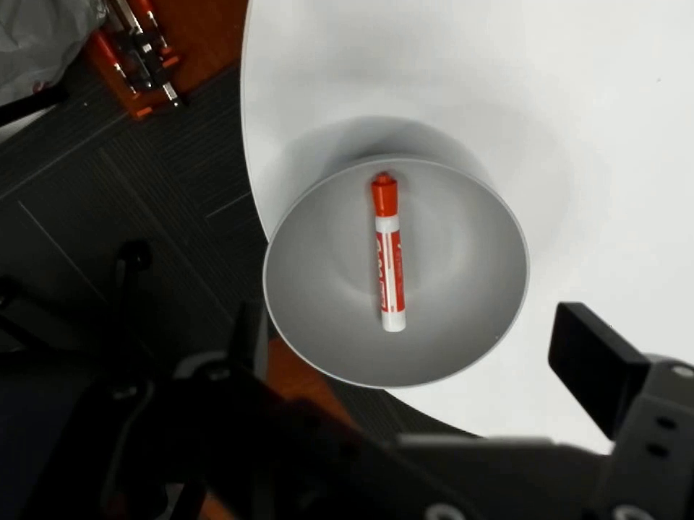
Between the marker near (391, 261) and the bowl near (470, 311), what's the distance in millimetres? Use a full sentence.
In the real scene, the marker near (391, 261) and the bowl near (470, 311) are separated by 72 mm, point to point.
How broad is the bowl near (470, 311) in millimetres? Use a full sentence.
Side to side, the width of the bowl near (470, 311) is about 173 mm.
